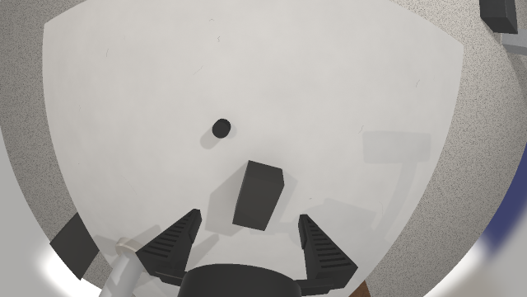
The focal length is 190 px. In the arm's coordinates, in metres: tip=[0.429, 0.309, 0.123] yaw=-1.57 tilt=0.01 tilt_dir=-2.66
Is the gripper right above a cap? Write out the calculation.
Cap: at (221, 128)
Spot straight below the gripper: (251, 194)
Offset right in the picture ≈ -0.030 m
Offset up in the picture ≈ 0.058 m
Picture right, in the arm's axes = (cos(yaw), sin(yaw)) = (cos(-1.57), sin(-1.57)) = (0.001, -1.000)
Picture up, in the arm's axes = (-sin(yaw), cos(yaw)) = (1.000, 0.001)
Move = offset right × picture right + offset up × picture up = -0.030 × (0.001, -1.000) + 0.058 × (1.000, 0.001) = (0.058, 0.030) m
New position = tip + move = (0.429, 0.309) + (0.058, 0.030) = (0.487, 0.339) m
Length of the move = √(0.058² + 0.030²) = 0.065 m
Lined up (within 0.02 m)? 0.065 ≥ 0.02, so no
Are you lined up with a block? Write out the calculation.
Block: at (258, 195)
Spot straight below the gripper: (251, 194)
Offset right in the picture ≈ 0.006 m
Offset up in the picture ≈ -0.002 m
Picture right, in the arm's axes = (cos(yaw), sin(yaw)) = (cos(-1.57), sin(-1.57)) = (0.001, -1.000)
Picture up, in the arm's axes = (-sin(yaw), cos(yaw)) = (1.000, 0.001)
Move = offset right × picture right + offset up × picture up = 0.006 × (0.001, -1.000) + (-0.002) × (1.000, 0.001) = (-0.002, -0.006) m
New position = tip + move = (0.429, 0.309) + (-0.002, -0.006) = (0.427, 0.303) m
Length of the move = √((-0.002)² + (-0.006)²) = 0.006 m
Lined up (within 0.02 m)? 0.006 < 0.02, so yes
